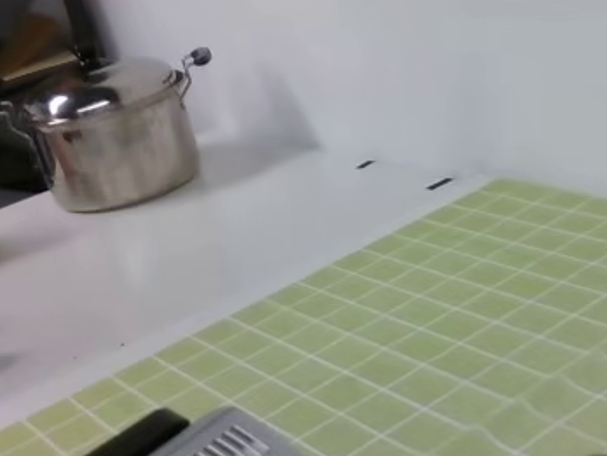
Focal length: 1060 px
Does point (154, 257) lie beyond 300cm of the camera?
No.
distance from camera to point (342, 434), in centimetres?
71.8
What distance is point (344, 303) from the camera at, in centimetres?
91.8
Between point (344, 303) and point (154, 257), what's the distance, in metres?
0.317
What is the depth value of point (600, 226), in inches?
37.6
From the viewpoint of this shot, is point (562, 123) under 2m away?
Yes.
